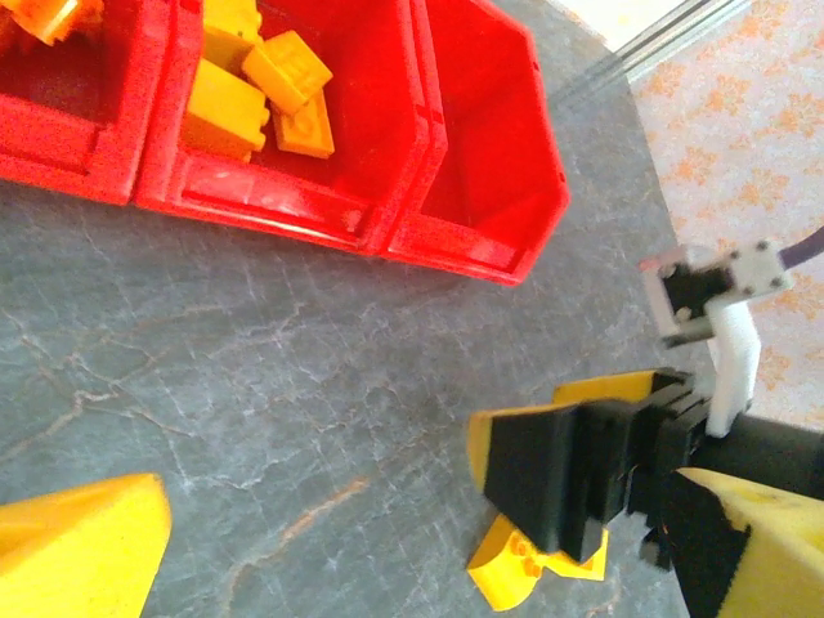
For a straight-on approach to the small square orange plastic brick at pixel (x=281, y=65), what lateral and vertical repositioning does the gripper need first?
Left by 2.6in, then up by 2.9in
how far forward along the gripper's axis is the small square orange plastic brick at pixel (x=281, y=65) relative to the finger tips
8.0in
